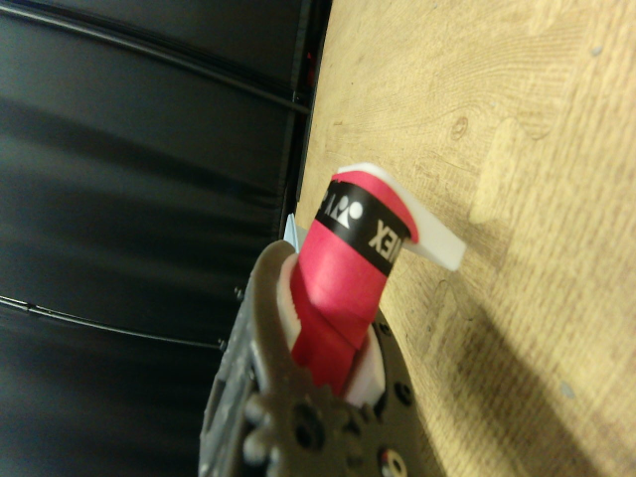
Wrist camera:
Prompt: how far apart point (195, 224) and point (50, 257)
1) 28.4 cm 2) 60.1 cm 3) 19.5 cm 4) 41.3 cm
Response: 1

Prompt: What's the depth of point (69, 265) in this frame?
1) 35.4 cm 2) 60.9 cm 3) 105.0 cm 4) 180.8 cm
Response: 2

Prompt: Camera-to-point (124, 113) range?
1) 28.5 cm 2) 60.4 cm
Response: 2

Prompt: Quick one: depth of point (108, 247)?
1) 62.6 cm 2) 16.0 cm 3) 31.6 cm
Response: 1

